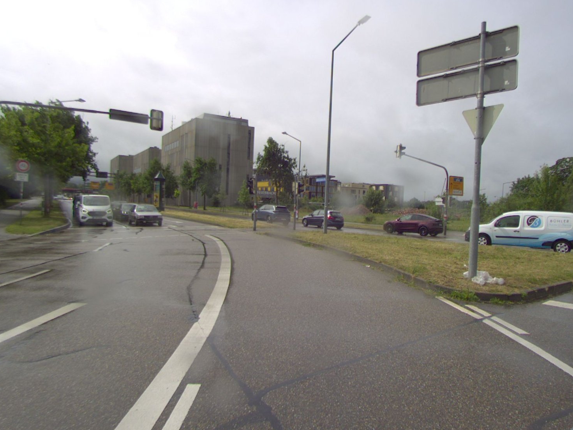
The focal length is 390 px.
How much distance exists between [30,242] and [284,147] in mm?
37763

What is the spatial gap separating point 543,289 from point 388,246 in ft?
20.9

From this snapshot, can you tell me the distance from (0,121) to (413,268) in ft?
92.5

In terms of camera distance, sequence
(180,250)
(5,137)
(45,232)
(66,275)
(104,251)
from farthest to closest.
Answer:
(5,137), (45,232), (180,250), (104,251), (66,275)

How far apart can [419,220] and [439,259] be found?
64.2ft

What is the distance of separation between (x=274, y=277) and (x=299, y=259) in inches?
121

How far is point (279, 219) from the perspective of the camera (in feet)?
107

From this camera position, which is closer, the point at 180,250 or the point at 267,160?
the point at 180,250

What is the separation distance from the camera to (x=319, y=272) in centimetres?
900

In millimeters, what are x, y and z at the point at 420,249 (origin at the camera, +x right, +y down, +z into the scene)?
(4477, 1118, 12866)

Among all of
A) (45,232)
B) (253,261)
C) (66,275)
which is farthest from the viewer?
(45,232)

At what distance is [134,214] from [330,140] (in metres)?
14.5

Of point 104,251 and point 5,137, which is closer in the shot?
point 104,251

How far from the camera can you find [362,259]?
36.6 ft

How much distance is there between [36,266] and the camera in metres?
9.13

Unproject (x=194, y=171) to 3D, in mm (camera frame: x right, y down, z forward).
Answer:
(-18089, -8300, 76836)

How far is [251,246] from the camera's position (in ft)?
47.5

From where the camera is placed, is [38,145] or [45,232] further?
[38,145]

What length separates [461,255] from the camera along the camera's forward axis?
1121cm

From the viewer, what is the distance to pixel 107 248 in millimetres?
13217

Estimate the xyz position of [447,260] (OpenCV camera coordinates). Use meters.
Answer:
(4.24, 1.15, 10.09)

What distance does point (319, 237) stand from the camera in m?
16.6

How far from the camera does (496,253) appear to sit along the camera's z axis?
40.5 feet
